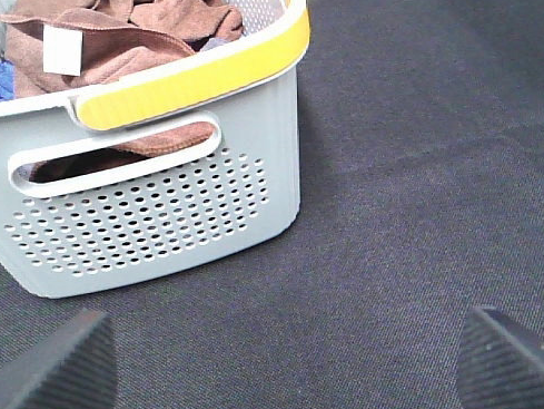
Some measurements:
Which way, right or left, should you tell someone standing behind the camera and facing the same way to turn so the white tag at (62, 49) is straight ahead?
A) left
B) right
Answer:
A)
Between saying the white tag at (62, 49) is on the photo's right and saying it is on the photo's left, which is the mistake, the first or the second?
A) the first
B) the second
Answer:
A)
